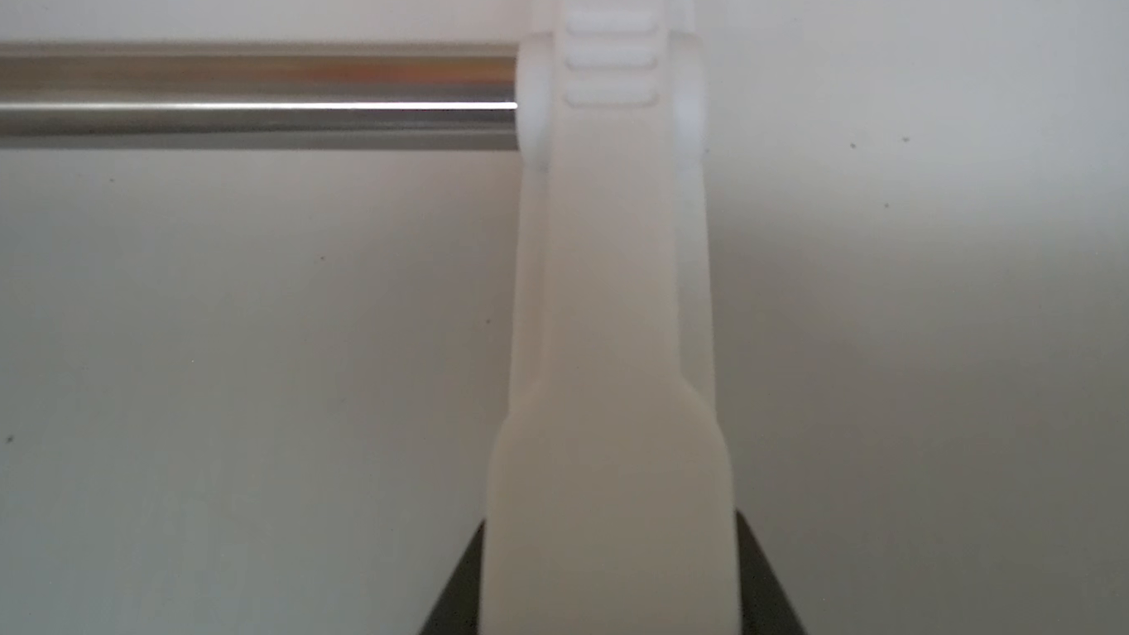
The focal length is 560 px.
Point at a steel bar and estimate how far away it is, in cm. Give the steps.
Position in the image: (141, 98)
Endpoints: (157, 45), (157, 147)
Size in pixels = 147 - 45 = 102 px
True size ~ 2.4 cm
Distance from the camera = focal length * true size / size in pixels = 560 * 2.4 / 102 = 13.2 cm
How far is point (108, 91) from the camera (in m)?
0.131
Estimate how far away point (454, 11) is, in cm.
13.7
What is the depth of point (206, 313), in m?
0.120
